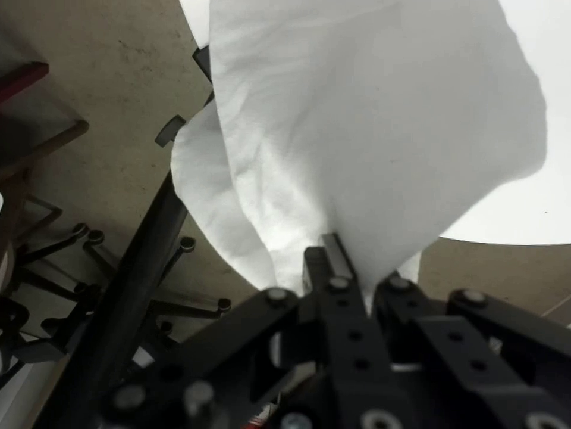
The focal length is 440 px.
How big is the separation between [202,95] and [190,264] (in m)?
0.87

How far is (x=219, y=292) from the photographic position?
214.2 centimetres

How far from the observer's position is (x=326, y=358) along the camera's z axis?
0.319 feet

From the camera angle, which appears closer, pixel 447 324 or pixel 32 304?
pixel 447 324

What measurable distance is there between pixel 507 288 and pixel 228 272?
54.44 inches

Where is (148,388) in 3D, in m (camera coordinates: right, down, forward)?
(-0.027, 0.034, 0.085)

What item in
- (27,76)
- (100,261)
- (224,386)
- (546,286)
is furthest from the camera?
(546,286)

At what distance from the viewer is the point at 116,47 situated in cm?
136.0

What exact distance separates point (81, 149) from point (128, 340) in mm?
1600

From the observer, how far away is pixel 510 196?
659 millimetres

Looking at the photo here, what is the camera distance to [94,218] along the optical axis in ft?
6.21

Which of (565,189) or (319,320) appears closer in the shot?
(319,320)

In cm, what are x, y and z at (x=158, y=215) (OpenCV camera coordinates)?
(-9.2, 0.1, 31.2)

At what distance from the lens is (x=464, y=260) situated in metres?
2.12

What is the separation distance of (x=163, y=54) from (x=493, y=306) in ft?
4.66

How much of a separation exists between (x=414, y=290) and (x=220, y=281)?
2.01 m

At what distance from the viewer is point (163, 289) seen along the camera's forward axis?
217.5 cm

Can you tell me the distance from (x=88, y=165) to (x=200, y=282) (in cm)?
76.4

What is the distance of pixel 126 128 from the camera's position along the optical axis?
1562 millimetres

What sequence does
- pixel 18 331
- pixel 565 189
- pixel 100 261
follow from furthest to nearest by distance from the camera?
pixel 100 261
pixel 18 331
pixel 565 189

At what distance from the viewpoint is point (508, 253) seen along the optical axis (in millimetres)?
2077

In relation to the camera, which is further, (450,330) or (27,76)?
(27,76)

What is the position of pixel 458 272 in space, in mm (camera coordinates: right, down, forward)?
(842, 283, 2182)
